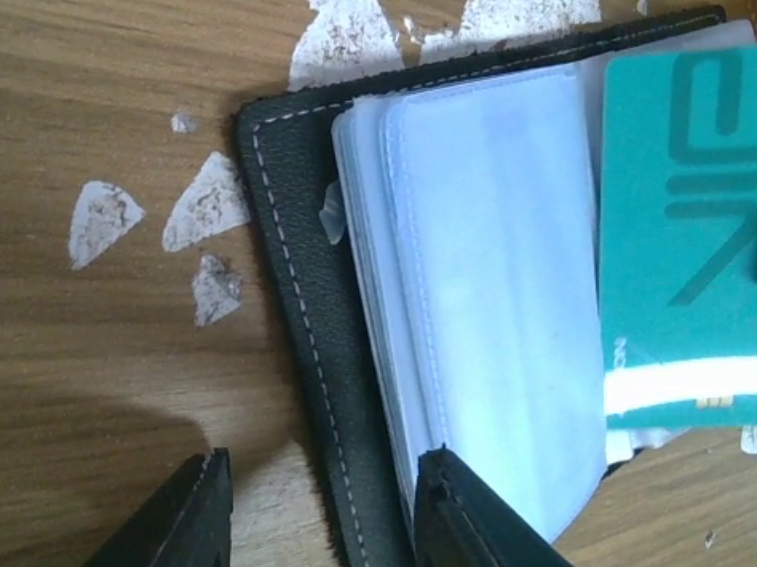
| the teal card left-right offset relative to the gripper | 8cm right |
| jaw tips to the teal card forward along the tool axis | 6cm |
| wrist cam up-down from the gripper's centerline to the teal card | 4cm up |
